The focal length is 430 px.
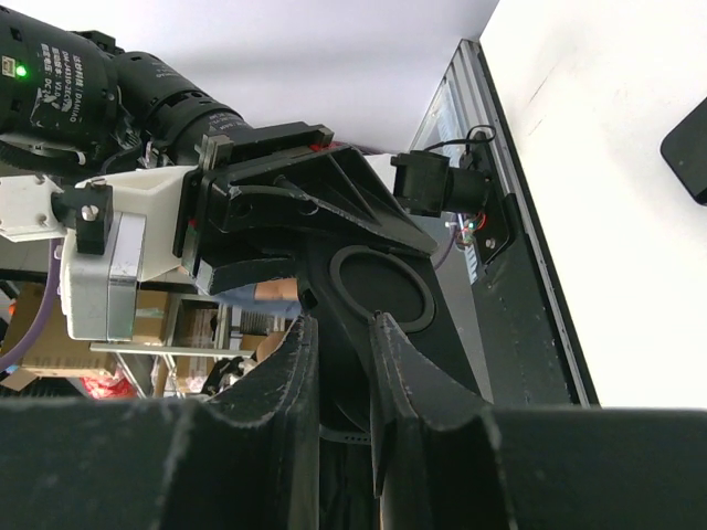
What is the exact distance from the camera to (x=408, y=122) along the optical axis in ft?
2.866

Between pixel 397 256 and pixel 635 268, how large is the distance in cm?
24.0

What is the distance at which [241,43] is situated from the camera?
27.76 inches

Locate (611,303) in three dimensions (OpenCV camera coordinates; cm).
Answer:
(22.4, 3.0, 37.2)

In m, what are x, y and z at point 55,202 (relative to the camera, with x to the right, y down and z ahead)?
(-0.104, -0.023, 0.147)

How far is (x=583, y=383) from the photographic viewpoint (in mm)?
402

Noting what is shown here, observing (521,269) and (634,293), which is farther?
(521,269)

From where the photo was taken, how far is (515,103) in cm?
55.0

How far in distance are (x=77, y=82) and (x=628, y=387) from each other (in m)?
0.422

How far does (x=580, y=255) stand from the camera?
0.414 meters

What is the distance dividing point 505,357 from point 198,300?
240.7cm

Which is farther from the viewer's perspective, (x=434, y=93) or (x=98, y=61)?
(x=434, y=93)

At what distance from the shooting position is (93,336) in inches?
6.67

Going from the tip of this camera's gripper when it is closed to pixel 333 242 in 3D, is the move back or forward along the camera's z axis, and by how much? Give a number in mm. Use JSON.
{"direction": "forward", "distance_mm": 74}

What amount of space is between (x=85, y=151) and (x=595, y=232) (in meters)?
0.404

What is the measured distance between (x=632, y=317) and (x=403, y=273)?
0.794 ft

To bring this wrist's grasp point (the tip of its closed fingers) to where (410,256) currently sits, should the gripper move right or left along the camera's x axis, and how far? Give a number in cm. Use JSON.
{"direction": "right", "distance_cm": 3.2}

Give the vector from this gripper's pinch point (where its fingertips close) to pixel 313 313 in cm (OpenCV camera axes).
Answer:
(-1.7, 0.2, 4.2)

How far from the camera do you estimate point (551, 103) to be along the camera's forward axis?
477mm

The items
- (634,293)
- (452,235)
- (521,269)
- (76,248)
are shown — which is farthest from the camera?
(452,235)

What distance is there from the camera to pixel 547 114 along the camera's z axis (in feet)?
1.582

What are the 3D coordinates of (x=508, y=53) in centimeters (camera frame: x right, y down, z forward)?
(20.8, -29.1, 57.8)

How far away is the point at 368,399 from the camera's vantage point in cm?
16.5

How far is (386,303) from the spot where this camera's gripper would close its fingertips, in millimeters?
55

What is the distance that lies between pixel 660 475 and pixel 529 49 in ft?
1.992

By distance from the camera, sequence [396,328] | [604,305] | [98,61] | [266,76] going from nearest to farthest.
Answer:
[396,328]
[98,61]
[604,305]
[266,76]

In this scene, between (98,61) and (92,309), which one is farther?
(98,61)
